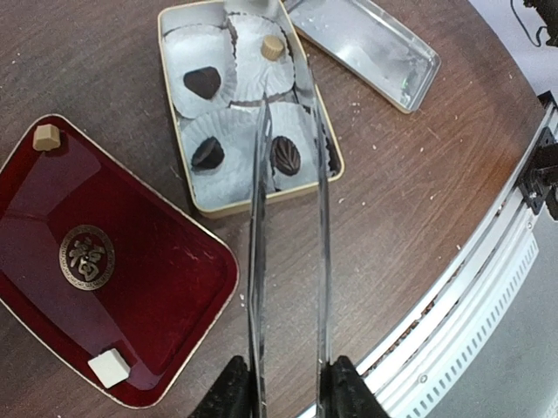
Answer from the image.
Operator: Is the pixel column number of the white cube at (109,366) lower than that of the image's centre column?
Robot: Yes
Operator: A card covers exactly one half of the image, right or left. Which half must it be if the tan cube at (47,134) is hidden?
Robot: Left
